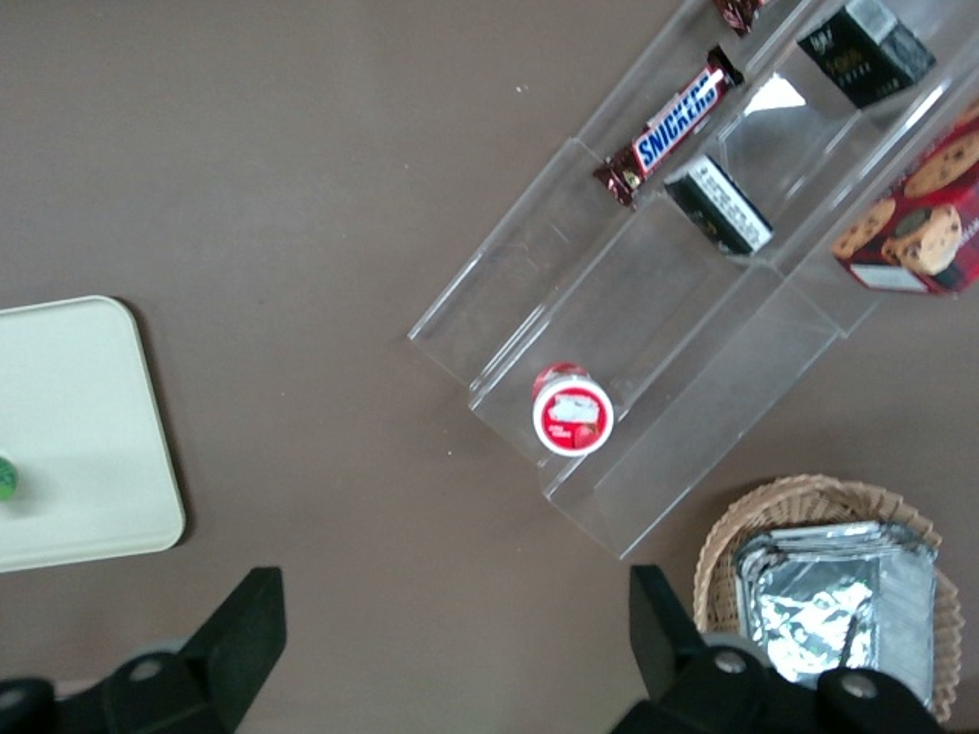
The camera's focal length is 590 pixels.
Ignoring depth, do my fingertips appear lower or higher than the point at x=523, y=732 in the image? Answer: Higher.
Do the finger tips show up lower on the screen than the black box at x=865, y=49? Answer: Yes.
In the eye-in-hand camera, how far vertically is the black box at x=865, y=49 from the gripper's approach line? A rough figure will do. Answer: 232 millimetres up.
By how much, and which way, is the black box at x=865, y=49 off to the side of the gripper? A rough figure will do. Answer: 251 millimetres right.
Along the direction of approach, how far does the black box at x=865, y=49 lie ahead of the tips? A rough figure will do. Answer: 263 millimetres.
